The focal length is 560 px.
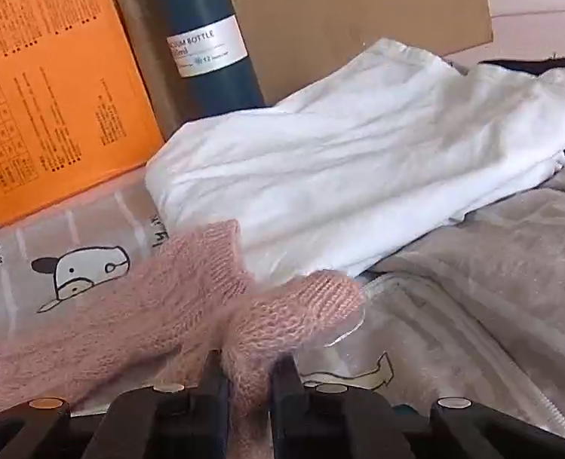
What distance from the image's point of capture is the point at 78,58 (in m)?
0.496

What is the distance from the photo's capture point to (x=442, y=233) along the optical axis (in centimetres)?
25.0

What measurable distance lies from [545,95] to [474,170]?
0.228 ft

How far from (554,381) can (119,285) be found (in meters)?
0.223

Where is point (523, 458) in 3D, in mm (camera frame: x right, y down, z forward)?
(36, 34, 74)

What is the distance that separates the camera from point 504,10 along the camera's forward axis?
28.53 inches

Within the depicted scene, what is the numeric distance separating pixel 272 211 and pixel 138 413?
21.5 centimetres

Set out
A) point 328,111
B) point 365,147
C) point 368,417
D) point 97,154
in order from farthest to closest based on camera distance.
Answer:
point 97,154 > point 328,111 > point 365,147 > point 368,417

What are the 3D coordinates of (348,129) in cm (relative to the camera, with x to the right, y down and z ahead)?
(4.4, -6.6, 37.0)

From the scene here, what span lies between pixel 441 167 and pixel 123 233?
20.9cm

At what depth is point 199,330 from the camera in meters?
0.245

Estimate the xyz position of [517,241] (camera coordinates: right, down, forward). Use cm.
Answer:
(9.0, 0.5, 20.3)

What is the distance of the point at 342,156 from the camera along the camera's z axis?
1.078 feet

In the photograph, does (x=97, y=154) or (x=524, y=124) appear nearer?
(x=524, y=124)

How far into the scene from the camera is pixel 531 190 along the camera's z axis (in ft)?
0.836

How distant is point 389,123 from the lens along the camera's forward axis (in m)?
0.357

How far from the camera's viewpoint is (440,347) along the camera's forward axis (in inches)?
8.29

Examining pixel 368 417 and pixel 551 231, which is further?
pixel 551 231

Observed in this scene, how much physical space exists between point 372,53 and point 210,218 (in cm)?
21.9

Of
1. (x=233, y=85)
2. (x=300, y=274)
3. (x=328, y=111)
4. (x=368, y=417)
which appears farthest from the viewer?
(x=233, y=85)

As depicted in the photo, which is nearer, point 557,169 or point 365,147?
point 557,169

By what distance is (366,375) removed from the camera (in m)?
0.210

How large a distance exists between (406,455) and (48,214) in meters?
0.466
